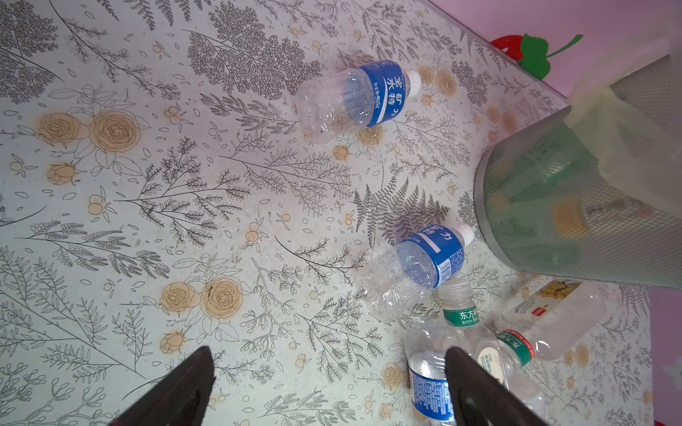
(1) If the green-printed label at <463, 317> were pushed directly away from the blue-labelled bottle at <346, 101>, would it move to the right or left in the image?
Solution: Right
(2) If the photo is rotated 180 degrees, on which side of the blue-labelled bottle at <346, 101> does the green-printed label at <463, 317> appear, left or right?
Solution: Left
